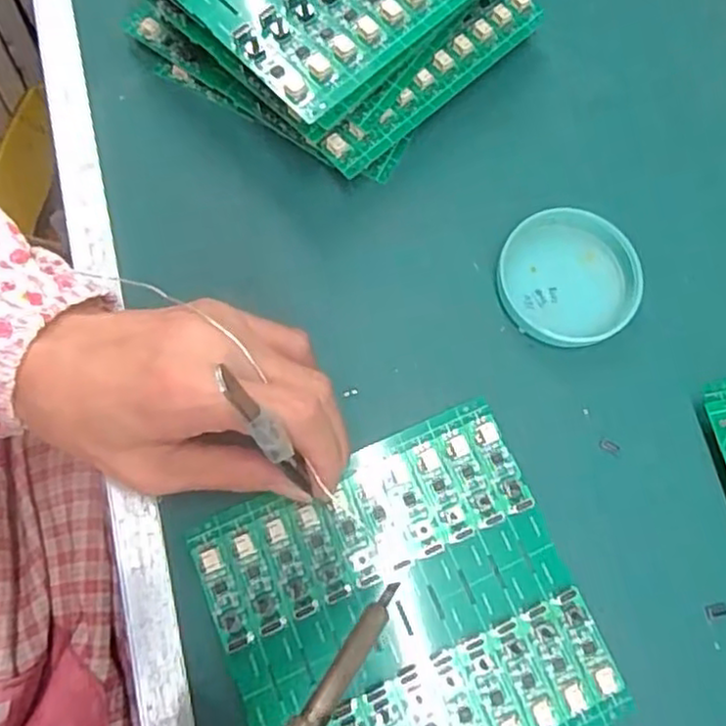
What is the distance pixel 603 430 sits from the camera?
31.0 centimetres

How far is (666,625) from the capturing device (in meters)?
0.295

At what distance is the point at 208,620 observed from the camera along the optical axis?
0.958 feet

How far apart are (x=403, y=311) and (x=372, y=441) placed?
61 mm

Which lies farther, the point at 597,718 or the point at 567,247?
the point at 567,247

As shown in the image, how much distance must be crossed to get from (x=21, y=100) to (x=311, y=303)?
0.923 metres

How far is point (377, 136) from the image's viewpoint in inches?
12.49

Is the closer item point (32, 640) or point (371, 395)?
point (371, 395)

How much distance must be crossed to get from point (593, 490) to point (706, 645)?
0.073 metres

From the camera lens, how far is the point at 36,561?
1.358 ft

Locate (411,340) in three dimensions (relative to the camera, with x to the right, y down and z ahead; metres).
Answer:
(0.023, -0.012, 0.318)

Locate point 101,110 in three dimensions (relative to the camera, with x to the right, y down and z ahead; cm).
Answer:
(-13.2, -12.9, 34.0)

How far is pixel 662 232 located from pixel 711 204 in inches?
1.23

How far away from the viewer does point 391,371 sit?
1.034ft

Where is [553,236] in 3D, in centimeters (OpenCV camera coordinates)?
(9.2, -6.2, 32.7)

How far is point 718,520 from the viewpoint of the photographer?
30.4 cm

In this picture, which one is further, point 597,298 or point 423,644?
point 597,298

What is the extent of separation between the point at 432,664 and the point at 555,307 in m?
0.162

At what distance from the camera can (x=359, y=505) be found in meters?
0.300

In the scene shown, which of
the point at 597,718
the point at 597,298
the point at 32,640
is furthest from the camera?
the point at 32,640

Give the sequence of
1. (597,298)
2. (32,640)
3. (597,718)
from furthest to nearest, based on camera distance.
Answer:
(32,640) > (597,298) > (597,718)

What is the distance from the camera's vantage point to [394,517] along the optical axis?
0.301 meters

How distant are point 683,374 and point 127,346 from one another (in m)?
0.241
